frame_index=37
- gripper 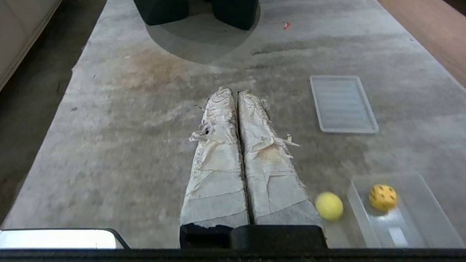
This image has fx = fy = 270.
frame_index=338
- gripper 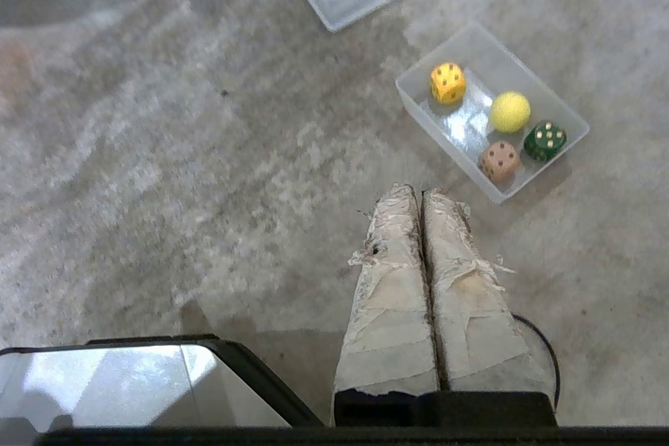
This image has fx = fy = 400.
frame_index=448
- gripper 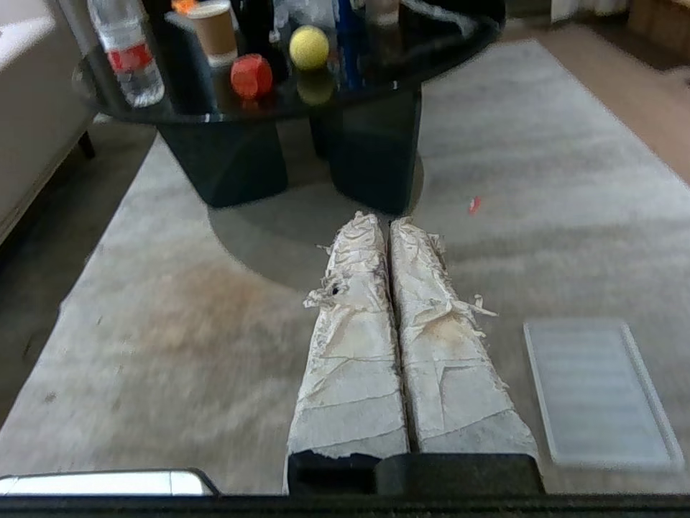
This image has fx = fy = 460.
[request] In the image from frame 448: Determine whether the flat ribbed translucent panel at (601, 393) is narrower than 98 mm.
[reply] No
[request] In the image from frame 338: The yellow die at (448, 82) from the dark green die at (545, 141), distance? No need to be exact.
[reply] About 187 mm
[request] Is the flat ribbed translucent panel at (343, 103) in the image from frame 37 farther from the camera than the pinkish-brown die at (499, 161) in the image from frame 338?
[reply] Yes
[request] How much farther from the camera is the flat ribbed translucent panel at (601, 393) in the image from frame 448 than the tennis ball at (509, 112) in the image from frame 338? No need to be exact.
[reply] 122 mm
